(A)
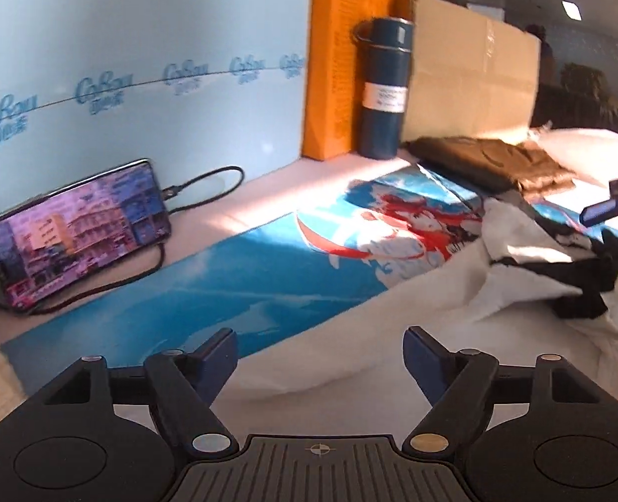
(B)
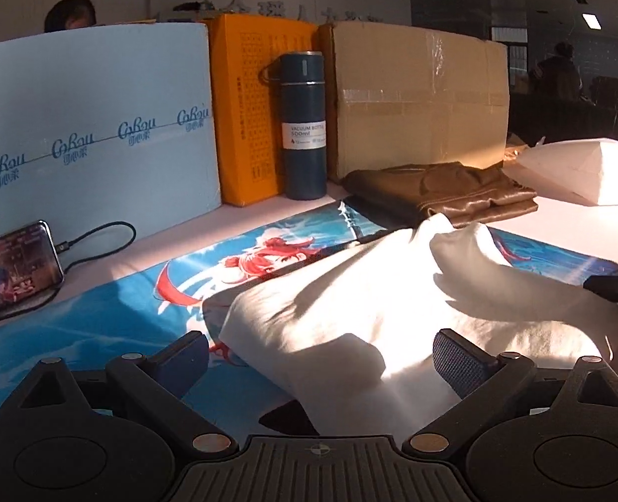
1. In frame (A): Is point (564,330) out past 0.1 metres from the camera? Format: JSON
{"result": true}
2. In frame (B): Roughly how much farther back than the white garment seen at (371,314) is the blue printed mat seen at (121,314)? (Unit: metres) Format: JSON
{"result_m": 0.067}
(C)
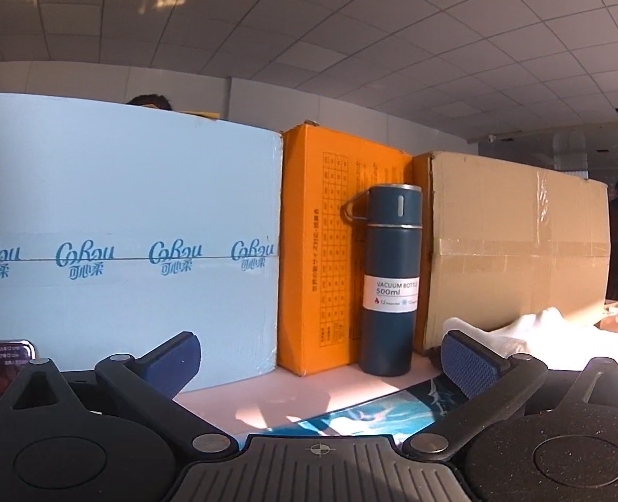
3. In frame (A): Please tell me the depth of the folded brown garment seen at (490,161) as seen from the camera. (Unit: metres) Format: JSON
{"result_m": 0.494}
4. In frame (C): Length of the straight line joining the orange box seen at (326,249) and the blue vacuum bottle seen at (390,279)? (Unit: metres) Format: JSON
{"result_m": 0.081}
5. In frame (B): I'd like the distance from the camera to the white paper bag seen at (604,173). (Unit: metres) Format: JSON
{"result_m": 0.440}
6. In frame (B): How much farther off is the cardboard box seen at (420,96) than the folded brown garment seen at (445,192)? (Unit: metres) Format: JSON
{"result_m": 0.160}
